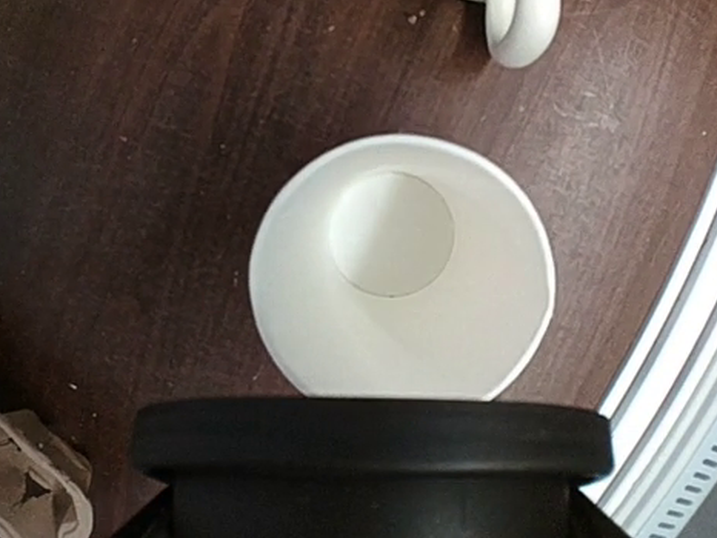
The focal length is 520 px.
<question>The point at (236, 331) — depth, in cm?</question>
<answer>From the lens, the point at (236, 331) is about 26.6 cm away.</answer>
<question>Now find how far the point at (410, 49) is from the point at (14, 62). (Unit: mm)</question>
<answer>The 3D distance between the point at (14, 62) and the point at (410, 49) comes to 222 mm.</answer>
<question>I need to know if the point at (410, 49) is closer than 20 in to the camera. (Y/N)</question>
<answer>Y</answer>
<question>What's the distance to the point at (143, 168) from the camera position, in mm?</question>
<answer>From the lens, the point at (143, 168) is about 248 mm away.</answer>
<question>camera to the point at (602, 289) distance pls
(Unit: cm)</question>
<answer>The distance between the lens and the point at (602, 289) is 25.6 cm.</answer>
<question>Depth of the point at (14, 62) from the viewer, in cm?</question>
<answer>From the viewpoint of this photo, the point at (14, 62) is 23.5 cm away.</answer>
